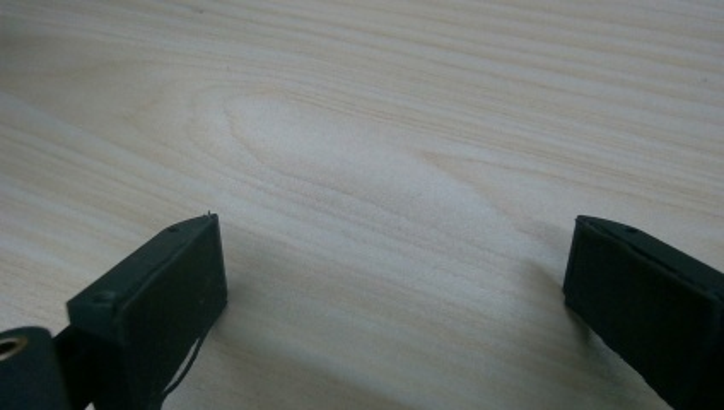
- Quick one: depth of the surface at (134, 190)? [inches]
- 4.6 inches.
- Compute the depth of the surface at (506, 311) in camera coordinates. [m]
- 0.098 meters.
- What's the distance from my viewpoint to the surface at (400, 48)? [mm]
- 145 millimeters.
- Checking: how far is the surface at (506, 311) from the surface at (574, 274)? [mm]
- 22 millimeters.
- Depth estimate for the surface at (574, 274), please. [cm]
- 8.3 centimeters.
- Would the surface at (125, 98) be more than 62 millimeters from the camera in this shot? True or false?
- True.
